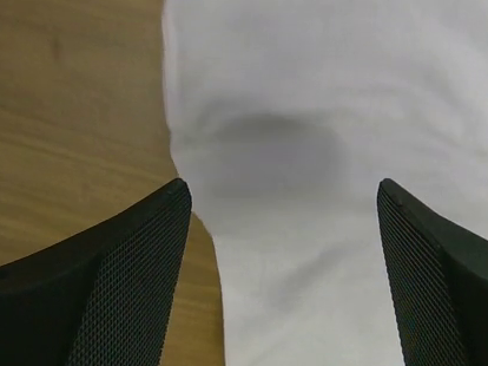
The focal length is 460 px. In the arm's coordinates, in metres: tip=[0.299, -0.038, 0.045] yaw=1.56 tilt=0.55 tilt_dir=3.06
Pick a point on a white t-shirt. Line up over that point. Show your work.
White t-shirt: at (436, 17)
Where the gripper would land: (280, 150)
Error right in the image ≈ 0.057 m
Error up in the image ≈ 0.052 m
Image right, in the arm's axes = (cos(yaw), sin(yaw)) = (cos(1.56), sin(1.56)) = (0.011, 1.000)
Image up, in the arm's axes = (-sin(yaw), cos(yaw)) = (-1.000, 0.011)
Move = error right × image right + error up × image up = 0.057 × (0.011, 1.000) + 0.052 × (-1.000, 0.011) = (-0.051, 0.058) m
New position = tip + move = (0.299, -0.038) + (-0.051, 0.058) = (0.248, 0.020) m
Length of the move = √((-0.051)² + 0.058²) = 0.077 m
Already lined up (within 0.02 m)? 0.077 ≥ 0.02, so no
